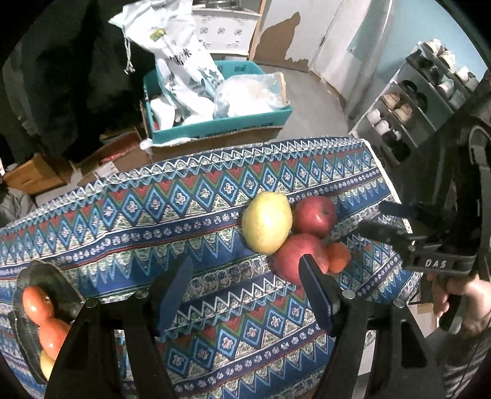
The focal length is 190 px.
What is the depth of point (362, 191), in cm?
36.0
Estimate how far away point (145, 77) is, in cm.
35.2
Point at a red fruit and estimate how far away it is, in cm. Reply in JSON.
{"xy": [297, 245], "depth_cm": 22.2}
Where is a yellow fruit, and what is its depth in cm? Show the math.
Location: (268, 218)
Endpoints: (262, 253), (271, 192)
Apparent size = √((271 − 262)² + (253 − 192)²) = 62 px
Physical size ≈ 7.8 cm
Distance = focal length × physical size ÷ apparent size = 190 × 7.8 ÷ 62 = 23.9 cm
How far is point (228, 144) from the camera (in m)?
0.441
